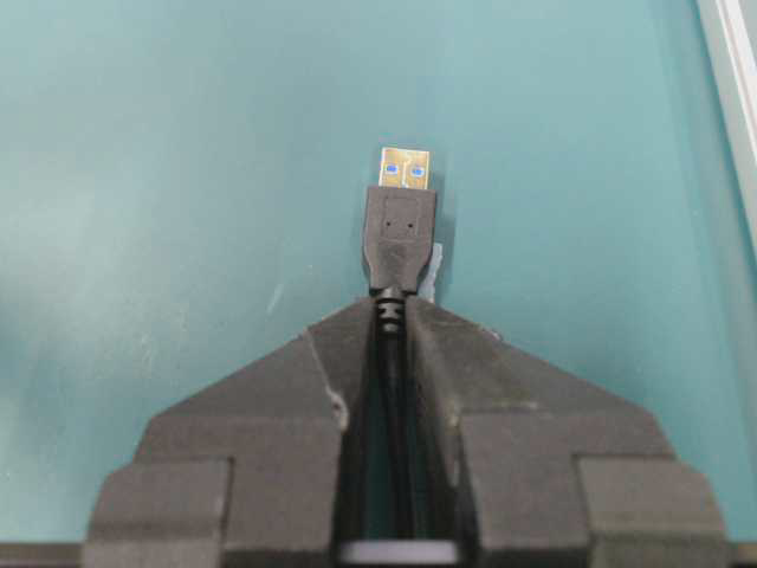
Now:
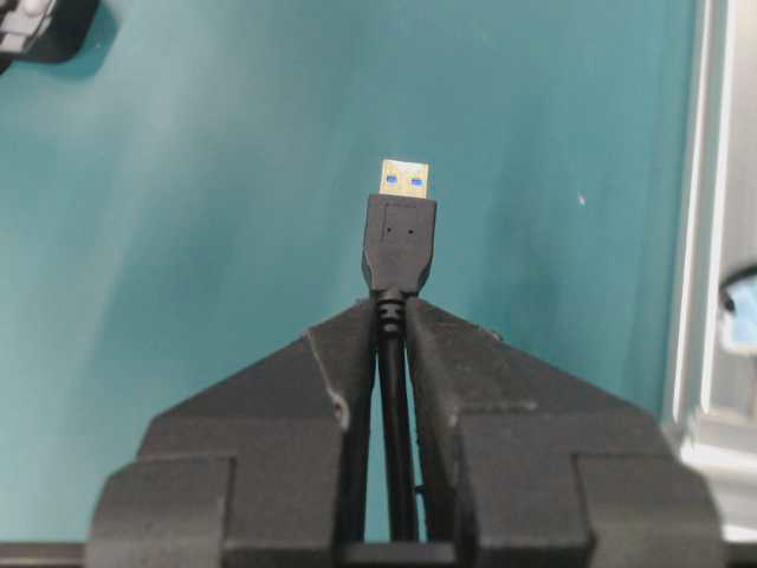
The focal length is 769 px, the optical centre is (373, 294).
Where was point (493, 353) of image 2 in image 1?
on the gripper
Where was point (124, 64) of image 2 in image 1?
out of view
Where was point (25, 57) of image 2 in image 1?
out of view
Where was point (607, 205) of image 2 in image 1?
out of view
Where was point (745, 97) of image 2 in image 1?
out of view
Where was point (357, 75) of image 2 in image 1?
out of view
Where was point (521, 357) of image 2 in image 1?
on the gripper
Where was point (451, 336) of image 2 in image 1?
on the gripper
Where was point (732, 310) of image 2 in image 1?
out of view
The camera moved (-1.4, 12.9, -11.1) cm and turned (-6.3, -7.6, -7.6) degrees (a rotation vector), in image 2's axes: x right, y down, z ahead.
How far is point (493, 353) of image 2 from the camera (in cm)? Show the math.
Match in image 1: it moves with the camera, so can't triangulate
Estimated depth ≈ 10.7 cm
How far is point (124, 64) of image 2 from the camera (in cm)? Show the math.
Match in image 1: out of view, so can't triangulate
Estimated depth ≈ 24.9 cm
